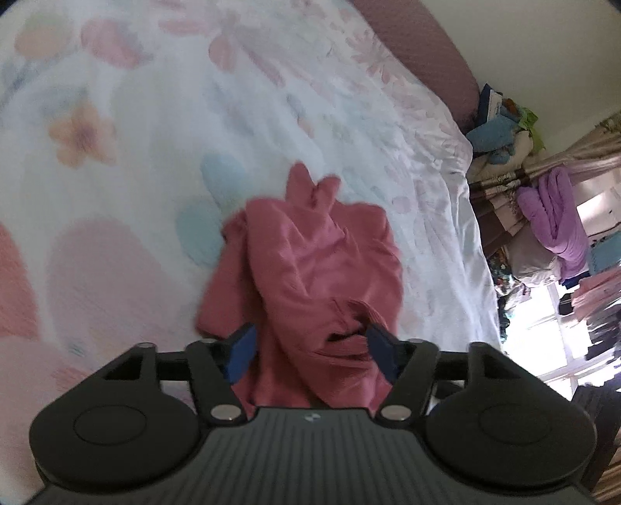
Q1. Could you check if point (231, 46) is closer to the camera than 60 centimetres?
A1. Yes.

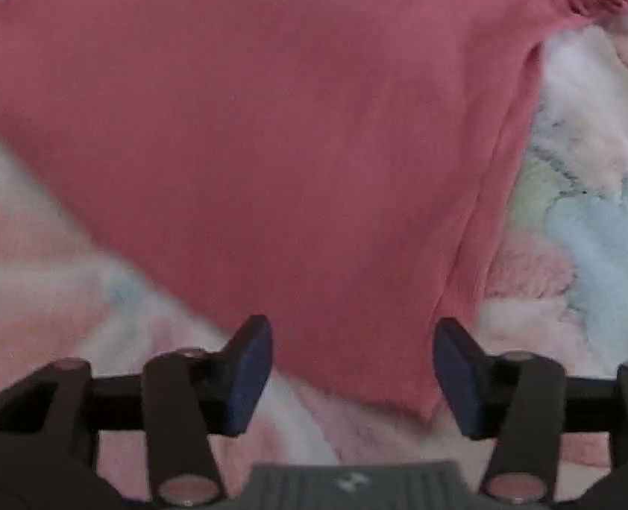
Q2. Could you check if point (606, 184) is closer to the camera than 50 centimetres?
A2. Yes.

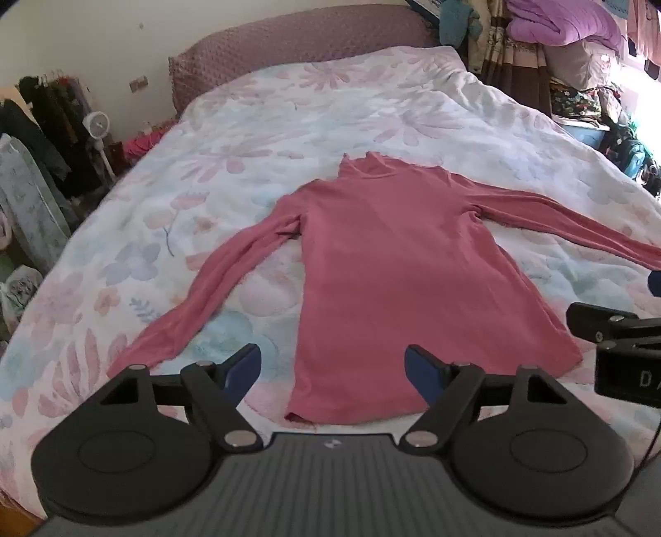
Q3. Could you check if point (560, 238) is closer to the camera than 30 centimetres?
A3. No.

